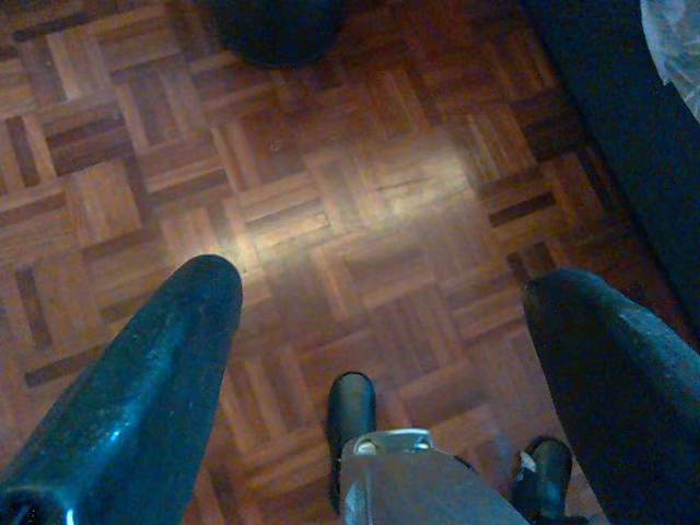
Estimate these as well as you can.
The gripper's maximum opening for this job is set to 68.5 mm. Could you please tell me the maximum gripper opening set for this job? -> The maximum gripper opening is set to 68.5 mm.
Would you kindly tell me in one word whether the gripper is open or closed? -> Open
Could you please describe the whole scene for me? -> The camera looks down past two dark gripper fingers at a wooden floor laid in a basket-weave pattern, with a patch of light shining on it. A dark rounded object sits at the top, and a dark surface with something pale and crinkled on it runs along the right side. More dark, rounded parts and a grey piece are visible at the bottom.
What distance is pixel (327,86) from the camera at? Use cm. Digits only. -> 72.1
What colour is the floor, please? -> The floor is brown, with lighter and darker patches.
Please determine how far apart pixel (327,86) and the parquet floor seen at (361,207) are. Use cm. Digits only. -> 21.3
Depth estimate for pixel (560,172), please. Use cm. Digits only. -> 72.5
